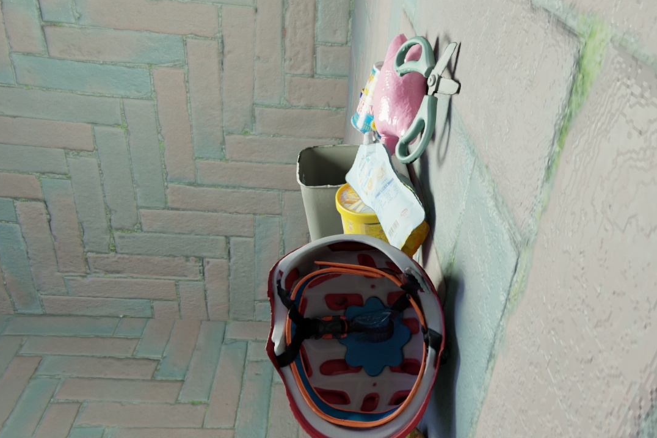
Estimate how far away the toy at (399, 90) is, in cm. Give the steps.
Edge pixels: (416, 44), (381, 142)
Physical size ≈ 15.7 cm
Size in the image = √((416 - 381)² + (142 - 44)²) = 104 px
Focal length ≈ 560 px
Depth = focal length × physical size / size in the image = 560 × 15.7 / 104 = 84.5 cm
